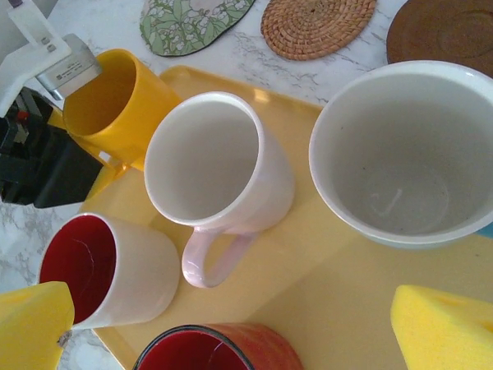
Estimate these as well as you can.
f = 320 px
To centre the yellow cup in the next shot, should the wrist yaw left or right? left
If this photo were placed immediately to the right of another photo, would the yellow cup be closer to the join than to this photo's outer edge? yes
